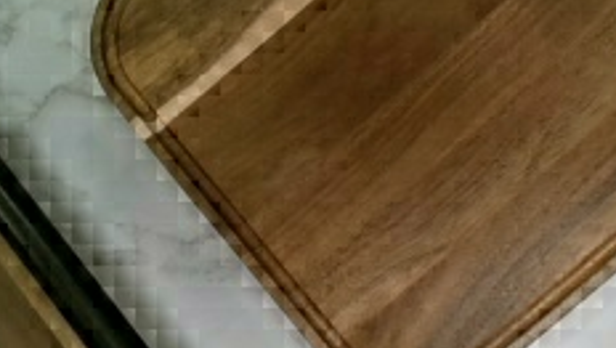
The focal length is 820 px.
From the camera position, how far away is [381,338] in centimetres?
44.0

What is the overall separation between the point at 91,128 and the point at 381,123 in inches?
6.89

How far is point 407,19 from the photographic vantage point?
45.9cm

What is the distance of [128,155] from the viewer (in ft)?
1.639

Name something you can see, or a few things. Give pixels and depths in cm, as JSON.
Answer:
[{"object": "walnut cutting board", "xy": [476, 128], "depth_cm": 44.3}]

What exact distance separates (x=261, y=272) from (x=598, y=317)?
187 mm

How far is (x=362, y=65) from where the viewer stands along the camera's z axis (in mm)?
461

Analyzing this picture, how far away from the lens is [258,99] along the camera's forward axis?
0.473 m

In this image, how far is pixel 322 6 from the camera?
471mm

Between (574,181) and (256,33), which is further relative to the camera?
(256,33)

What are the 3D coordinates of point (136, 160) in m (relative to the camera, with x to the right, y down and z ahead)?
(-0.099, -0.008, 0.498)

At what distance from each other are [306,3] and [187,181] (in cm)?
12.2

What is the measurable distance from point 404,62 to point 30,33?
0.758 ft

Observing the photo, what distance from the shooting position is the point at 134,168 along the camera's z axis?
1.634 feet

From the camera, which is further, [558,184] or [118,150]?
[118,150]

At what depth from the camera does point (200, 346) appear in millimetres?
477

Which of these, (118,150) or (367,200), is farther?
(118,150)

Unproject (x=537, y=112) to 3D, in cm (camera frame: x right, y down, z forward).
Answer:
(12.5, -3.4, 43.7)
